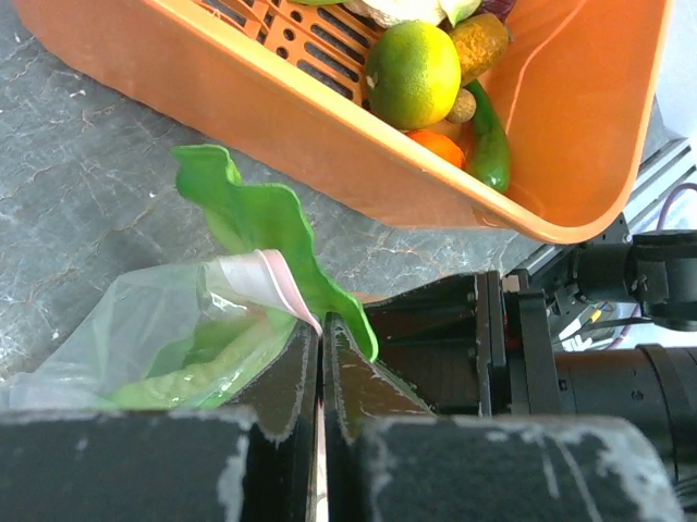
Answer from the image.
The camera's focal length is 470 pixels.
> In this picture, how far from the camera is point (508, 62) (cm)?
about 40.6 centimetres
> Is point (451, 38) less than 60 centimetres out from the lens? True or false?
true
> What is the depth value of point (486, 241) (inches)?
about 18.4 inches
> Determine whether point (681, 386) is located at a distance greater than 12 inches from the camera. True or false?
false
